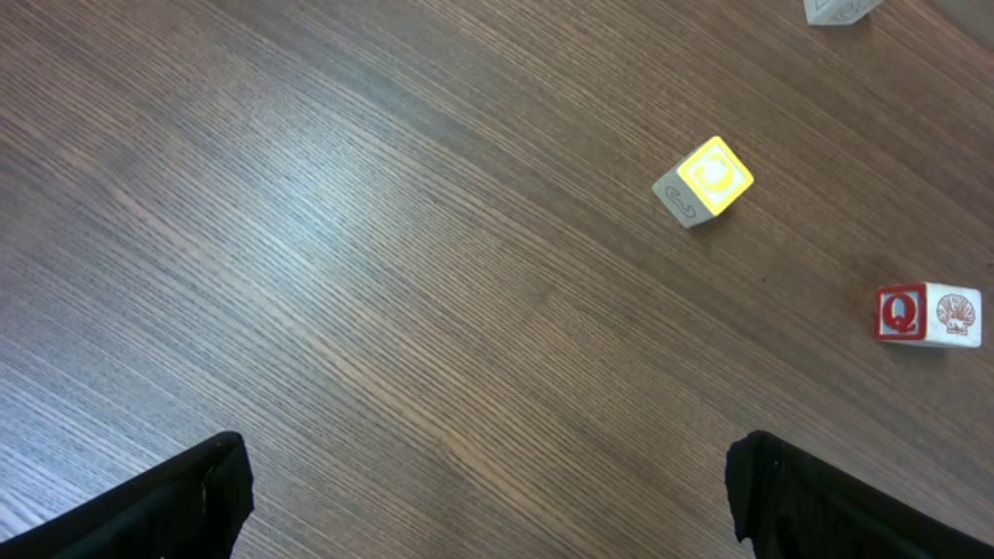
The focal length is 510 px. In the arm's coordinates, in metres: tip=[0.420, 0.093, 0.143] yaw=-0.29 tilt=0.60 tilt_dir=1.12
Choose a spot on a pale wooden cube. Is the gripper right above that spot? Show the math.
Pale wooden cube: pixel (929, 312)
Spot straight below the gripper: (461, 392)
Gap right in the image ≈ 0.231 m
Gap up in the image ≈ 0.041 m
Image right, in the arm's axes = (cos(yaw), sin(yaw)) = (cos(-0.29), sin(-0.29)) = (0.958, -0.286)
Image up, in the arm's axes = (-sin(yaw), cos(yaw)) = (0.286, 0.958)
Move = gap right × image right + gap up × image up = 0.231 × (0.958, -0.286) + 0.041 × (0.286, 0.958) = (0.233, -0.027) m
Goal = tip + move = (0.420, 0.093) + (0.233, -0.027) = (0.653, 0.066) m
Length of the move = √(0.233² + (-0.027)²) = 0.235 m
Lined up (within 0.02 m)? 0.235 ≥ 0.02, so no
